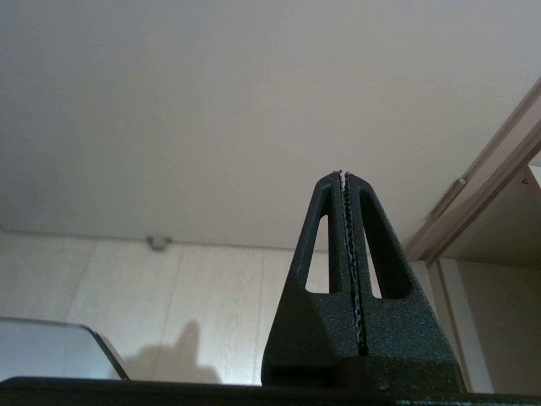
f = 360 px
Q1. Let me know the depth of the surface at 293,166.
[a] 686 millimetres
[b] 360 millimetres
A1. [a]

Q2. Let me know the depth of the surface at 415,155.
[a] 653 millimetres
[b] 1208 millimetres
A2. [a]

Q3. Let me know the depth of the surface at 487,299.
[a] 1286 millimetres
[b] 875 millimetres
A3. [b]

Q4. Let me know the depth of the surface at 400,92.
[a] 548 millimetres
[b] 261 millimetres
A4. [a]

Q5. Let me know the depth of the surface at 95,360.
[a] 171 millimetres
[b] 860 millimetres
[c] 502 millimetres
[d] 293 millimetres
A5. [c]

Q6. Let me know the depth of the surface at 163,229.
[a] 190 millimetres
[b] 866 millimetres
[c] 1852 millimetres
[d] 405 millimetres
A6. [b]

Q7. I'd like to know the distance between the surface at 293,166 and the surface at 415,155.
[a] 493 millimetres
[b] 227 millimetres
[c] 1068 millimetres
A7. [b]

